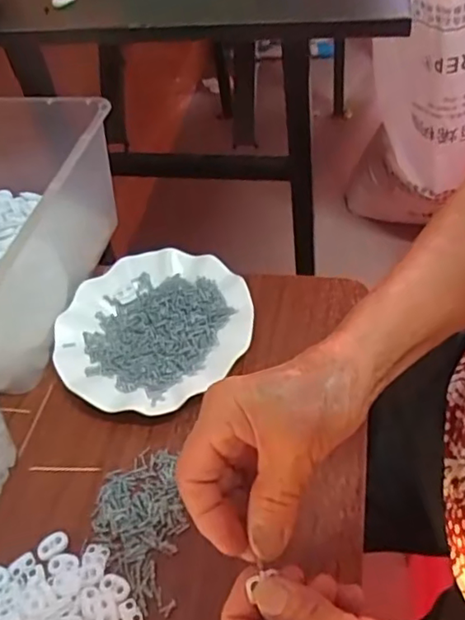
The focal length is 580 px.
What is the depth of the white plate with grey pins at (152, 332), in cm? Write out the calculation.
Endpoints: (53, 332), (253, 332)
Physical span ≈ 18.9 cm
Span in pixels = 253 − 53 = 200 px
Distance = focal length × physical span / span in pixels = 580 × 18.9 / 200 = 54.8 cm
